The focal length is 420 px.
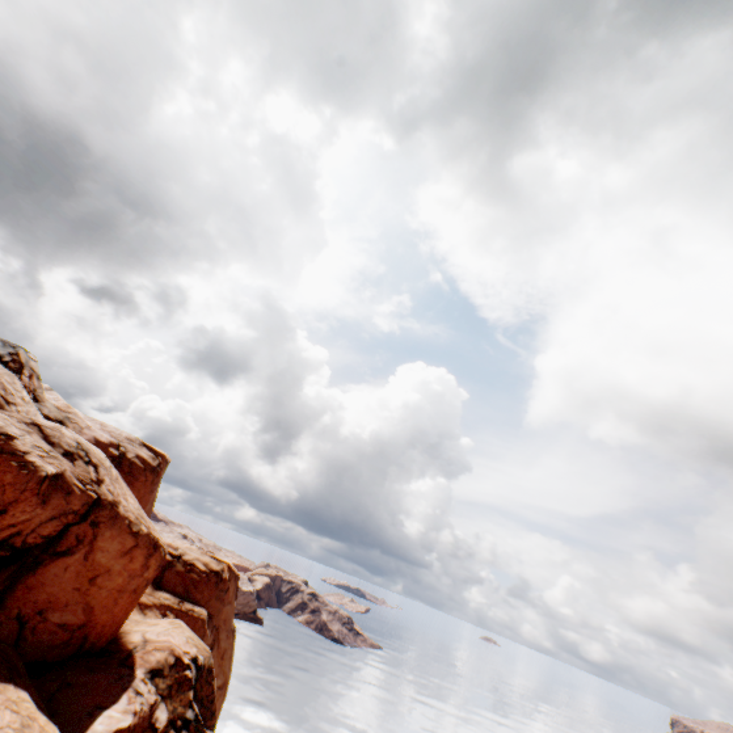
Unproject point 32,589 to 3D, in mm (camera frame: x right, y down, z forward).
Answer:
(-20149, 13409, 24581)

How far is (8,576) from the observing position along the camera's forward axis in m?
23.8

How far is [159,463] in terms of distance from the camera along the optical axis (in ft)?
132

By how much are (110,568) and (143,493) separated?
9.96 metres

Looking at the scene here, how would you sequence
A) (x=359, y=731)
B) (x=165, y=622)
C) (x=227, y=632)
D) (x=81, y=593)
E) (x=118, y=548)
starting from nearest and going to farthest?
(x=81, y=593)
(x=118, y=548)
(x=165, y=622)
(x=227, y=632)
(x=359, y=731)

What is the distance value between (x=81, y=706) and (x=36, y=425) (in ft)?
54.8

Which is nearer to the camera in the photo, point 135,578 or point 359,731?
point 135,578

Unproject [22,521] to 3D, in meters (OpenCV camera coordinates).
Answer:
(-19.24, 8.66, 22.81)

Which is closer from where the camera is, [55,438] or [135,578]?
[55,438]

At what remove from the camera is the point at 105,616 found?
91.1 ft

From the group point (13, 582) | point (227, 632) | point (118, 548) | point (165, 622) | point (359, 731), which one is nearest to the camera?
point (13, 582)

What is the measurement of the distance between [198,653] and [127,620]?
698 centimetres

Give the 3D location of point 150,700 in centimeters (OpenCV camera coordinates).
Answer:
(-1323, 2035, 2515)

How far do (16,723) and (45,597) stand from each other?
9286mm

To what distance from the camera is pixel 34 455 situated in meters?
24.4

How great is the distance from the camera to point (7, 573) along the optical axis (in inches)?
935

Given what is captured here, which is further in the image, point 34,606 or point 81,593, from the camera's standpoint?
point 81,593

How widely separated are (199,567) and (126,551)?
72.1 feet

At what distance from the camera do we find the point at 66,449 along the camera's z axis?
1092 inches

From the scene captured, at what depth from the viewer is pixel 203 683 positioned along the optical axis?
30.8 metres

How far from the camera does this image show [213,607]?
47.2 meters

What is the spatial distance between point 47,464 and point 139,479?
12844mm

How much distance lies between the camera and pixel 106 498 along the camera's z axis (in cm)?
2850
